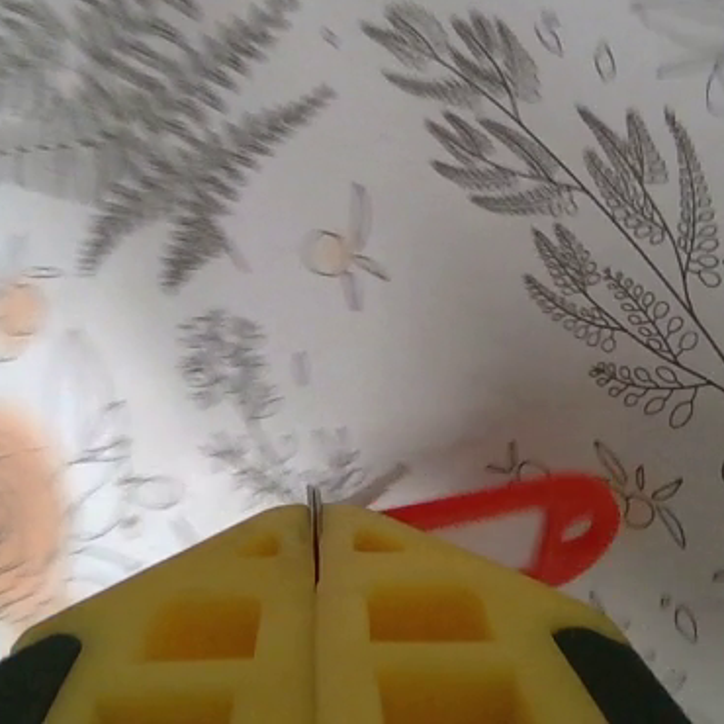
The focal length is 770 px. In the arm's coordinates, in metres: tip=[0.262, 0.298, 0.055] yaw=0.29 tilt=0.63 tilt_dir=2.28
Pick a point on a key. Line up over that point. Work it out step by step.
Key: pixel (527, 523)
Spot straight below the gripper: (381, 486)
Offset right in the picture ≈ 0.025 m
Offset up in the picture ≈ -0.005 m
Picture right, in the arm's axes = (cos(yaw), sin(yaw)) = (cos(0.29), sin(0.29)) = (0.958, 0.286)
Picture up, in the arm's axes = (-sin(yaw), cos(yaw)) = (-0.286, 0.958)
Move = offset right × picture right + offset up × picture up = 0.025 × (0.958, 0.286) + (-0.005) × (-0.286, 0.958) = (0.025, 0.002) m
Goal = tip + move = (0.262, 0.298) + (0.025, 0.002) = (0.287, 0.300) m
Distance to move = √(0.025² + 0.002²) = 0.025 m
Lined up before the move (within 0.02 m)? 0.025 ≥ 0.02, so no
